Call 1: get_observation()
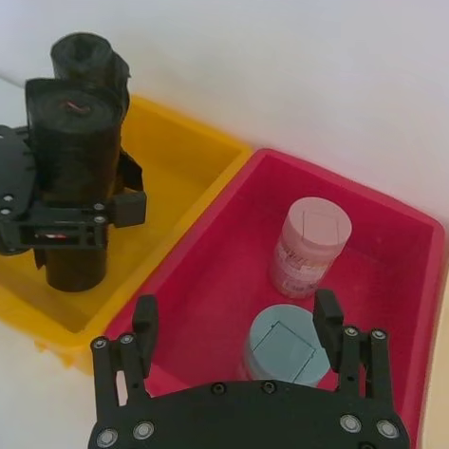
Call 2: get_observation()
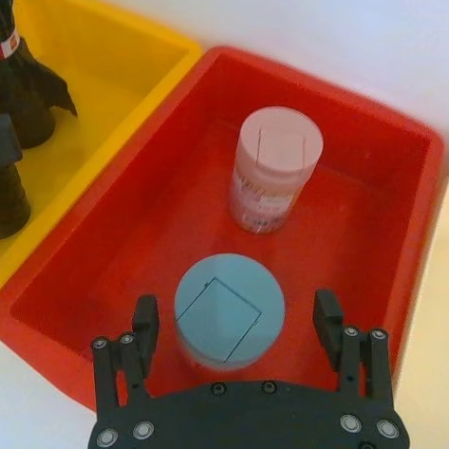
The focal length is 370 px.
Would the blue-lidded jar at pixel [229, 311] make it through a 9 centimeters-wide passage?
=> yes
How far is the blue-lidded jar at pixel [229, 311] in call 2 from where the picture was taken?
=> about 16.5 centimeters
